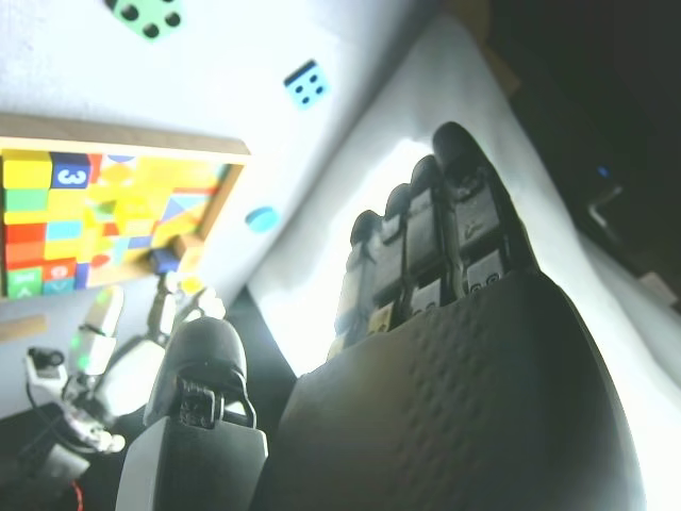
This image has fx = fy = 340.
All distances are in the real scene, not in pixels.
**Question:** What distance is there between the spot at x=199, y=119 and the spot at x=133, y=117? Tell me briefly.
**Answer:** Somewhere around 5.2 cm.

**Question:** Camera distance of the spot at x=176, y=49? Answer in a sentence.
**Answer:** Its depth is about 25.2 cm.

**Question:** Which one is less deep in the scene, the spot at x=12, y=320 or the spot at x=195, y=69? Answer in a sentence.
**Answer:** The spot at x=195, y=69 is closer to the camera.

